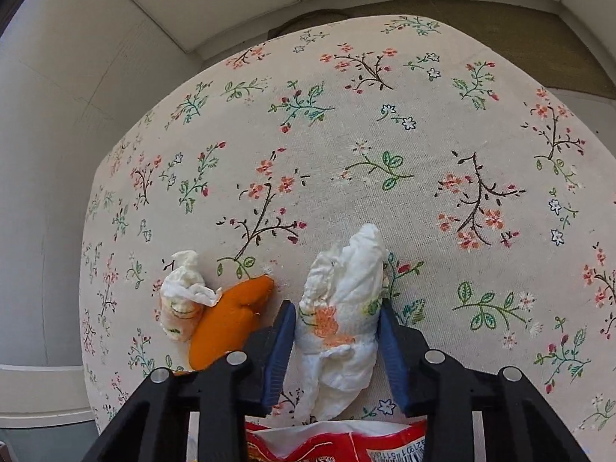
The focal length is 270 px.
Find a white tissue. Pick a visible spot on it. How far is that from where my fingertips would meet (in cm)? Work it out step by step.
Where the fingertips would meet: pixel (337, 316), depth: about 12.9 cm
White tissue: pixel (339, 305), depth: about 10.3 cm
Ahead = object depth - fingertip depth = 10.3 - 12.9 = -2.6 cm
Right of the fingertips: about 0.1 cm
Down from the fingertips: about -1.2 cm
Distance = sqrt(ahead^2 + right^2 + down^2) = sqrt((-2.6)^2 + 0.1^2 + (-1.2)^2) = 2.9 cm
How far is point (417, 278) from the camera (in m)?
0.123
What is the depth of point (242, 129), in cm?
16.0
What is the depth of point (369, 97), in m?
0.144
